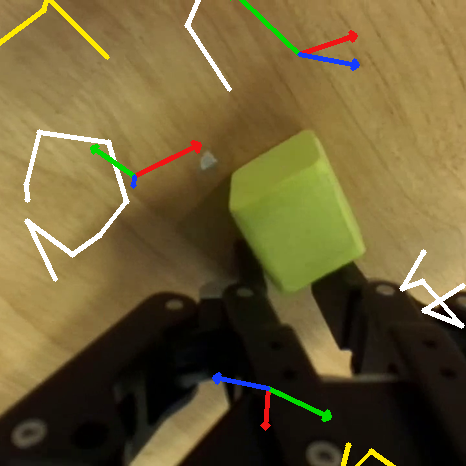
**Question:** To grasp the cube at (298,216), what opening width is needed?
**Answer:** 3.0 centimetres.

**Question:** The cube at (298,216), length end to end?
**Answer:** 4.2 centimetres.

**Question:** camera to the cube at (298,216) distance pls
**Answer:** 13.1 centimetres.

